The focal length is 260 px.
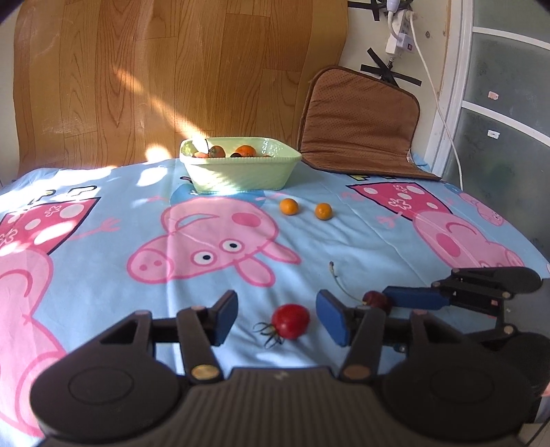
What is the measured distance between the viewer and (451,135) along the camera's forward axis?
62.9cm

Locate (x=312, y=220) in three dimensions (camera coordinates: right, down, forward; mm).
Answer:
(39, -20, 306)

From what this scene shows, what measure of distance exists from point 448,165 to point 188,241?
2.651 feet

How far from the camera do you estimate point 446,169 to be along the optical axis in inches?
27.18

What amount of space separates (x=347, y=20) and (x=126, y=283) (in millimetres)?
632

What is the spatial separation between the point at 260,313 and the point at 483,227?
44.7cm

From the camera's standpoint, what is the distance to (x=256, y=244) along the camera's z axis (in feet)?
0.833

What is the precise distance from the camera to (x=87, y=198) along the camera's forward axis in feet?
0.983

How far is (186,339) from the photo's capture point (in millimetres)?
74

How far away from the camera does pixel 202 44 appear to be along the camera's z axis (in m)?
0.375

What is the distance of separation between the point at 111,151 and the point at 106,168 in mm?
50

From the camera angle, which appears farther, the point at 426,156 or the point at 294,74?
the point at 426,156

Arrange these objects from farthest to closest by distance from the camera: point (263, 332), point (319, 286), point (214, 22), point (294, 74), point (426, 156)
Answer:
1. point (426, 156)
2. point (294, 74)
3. point (214, 22)
4. point (319, 286)
5. point (263, 332)

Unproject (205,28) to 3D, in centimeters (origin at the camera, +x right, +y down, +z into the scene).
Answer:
(-14.3, -40.0, 35.4)

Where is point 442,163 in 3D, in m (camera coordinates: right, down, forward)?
(0.526, -0.239, 0.687)

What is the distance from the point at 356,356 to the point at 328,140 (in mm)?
592

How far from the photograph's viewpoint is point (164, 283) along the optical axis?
0.193m

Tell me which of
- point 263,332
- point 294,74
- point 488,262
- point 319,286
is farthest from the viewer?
point 294,74

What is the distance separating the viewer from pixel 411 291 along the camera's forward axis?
0.184m

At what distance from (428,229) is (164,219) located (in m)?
0.350

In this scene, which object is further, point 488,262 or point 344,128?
point 344,128

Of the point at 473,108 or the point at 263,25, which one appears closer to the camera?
the point at 263,25

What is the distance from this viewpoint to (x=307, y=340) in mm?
167
